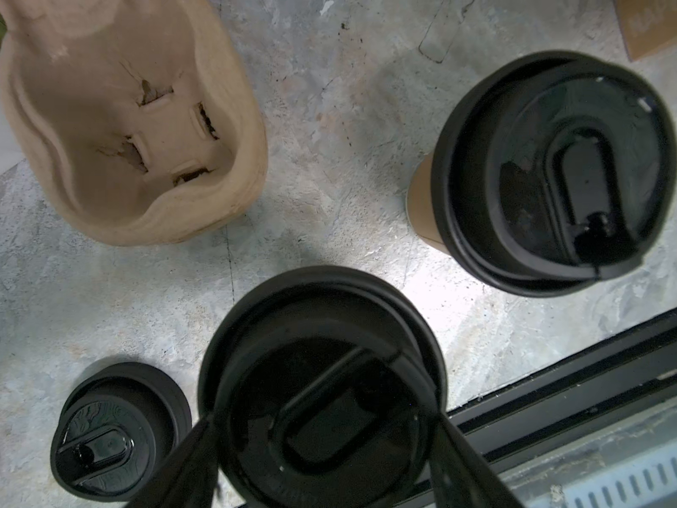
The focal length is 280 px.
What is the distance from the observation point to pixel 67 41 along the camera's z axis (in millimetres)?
122

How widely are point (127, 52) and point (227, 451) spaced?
0.17 m

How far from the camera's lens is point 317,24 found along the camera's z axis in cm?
19.5

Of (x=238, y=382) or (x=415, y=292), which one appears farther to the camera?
(x=415, y=292)

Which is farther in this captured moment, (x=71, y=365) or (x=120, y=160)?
(x=71, y=365)

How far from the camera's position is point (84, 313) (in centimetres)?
19.8

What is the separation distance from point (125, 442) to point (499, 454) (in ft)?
0.91

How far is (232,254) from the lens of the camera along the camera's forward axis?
203mm

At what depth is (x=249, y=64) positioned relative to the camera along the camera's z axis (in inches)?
7.64

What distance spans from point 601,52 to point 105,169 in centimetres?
31.9

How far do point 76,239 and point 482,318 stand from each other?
30.3 cm

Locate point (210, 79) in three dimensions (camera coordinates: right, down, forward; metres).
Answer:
(-0.058, -0.074, 0.127)

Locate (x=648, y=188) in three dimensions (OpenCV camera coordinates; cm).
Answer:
(10.8, -2.1, 10.8)

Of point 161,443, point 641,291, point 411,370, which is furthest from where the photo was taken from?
point 641,291

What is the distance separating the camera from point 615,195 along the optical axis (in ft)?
0.35

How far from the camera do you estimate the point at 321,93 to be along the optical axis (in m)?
0.20

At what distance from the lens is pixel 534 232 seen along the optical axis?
0.11 meters
